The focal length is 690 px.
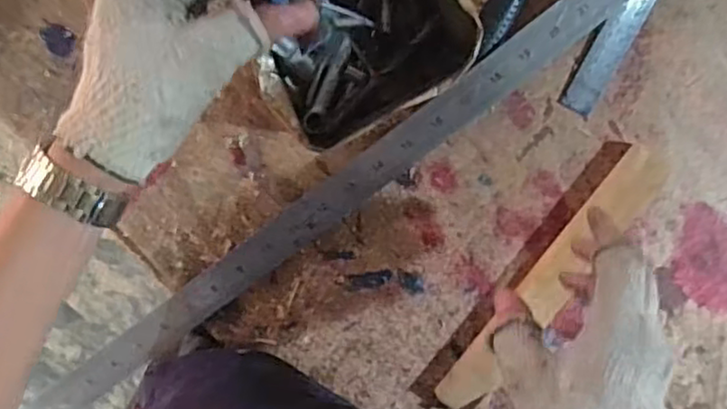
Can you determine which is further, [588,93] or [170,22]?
[588,93]

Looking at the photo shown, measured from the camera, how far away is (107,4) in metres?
0.32

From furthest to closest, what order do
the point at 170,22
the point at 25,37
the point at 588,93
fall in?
the point at 588,93 → the point at 25,37 → the point at 170,22

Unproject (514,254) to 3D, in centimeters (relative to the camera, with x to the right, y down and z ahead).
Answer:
(11.0, 3.6, 52.0)

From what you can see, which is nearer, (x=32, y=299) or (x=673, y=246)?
(x=32, y=299)

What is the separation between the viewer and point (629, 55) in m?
0.50

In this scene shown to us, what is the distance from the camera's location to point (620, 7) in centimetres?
48.0

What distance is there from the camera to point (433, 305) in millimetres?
525

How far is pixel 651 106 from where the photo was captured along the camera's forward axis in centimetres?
50.5

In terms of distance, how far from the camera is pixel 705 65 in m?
0.50

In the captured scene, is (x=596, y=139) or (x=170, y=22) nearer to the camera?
(x=170, y=22)

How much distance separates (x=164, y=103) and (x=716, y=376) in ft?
1.54

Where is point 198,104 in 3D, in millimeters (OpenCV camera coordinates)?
(-81, -49, 336)

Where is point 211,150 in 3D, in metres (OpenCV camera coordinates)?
(-0.107, -0.038, 0.484)

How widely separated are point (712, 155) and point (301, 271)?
0.31 m

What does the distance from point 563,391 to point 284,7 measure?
24.0 cm

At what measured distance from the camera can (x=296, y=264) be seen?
1.662 feet

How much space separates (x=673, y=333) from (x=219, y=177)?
363mm

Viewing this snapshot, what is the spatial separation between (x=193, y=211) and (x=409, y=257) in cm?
16.0

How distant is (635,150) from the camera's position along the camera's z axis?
1.649ft

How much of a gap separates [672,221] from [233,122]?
0.33 metres

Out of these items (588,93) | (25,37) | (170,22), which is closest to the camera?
(170,22)

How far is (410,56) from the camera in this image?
0.45 m
